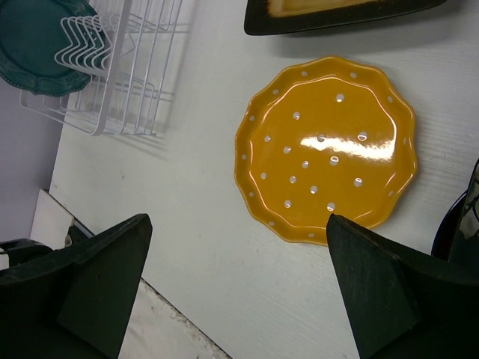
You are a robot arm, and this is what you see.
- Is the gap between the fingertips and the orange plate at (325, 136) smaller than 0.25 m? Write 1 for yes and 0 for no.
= 1
